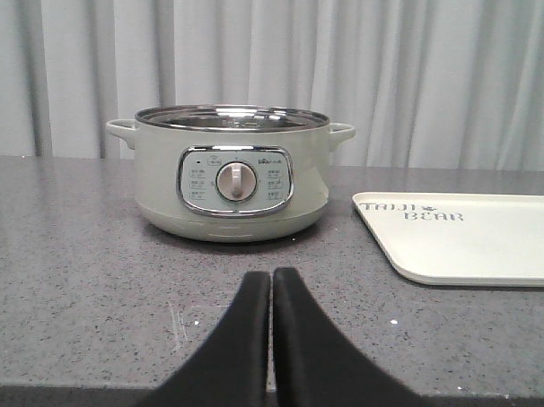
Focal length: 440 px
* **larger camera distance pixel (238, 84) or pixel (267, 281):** Pixel (238, 84)
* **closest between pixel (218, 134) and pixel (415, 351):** Pixel (415, 351)
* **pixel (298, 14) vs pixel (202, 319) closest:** Pixel (202, 319)
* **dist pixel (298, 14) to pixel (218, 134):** 50.4 centimeters
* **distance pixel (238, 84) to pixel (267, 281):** 80.9 centimeters
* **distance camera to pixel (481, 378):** 31.0 centimeters
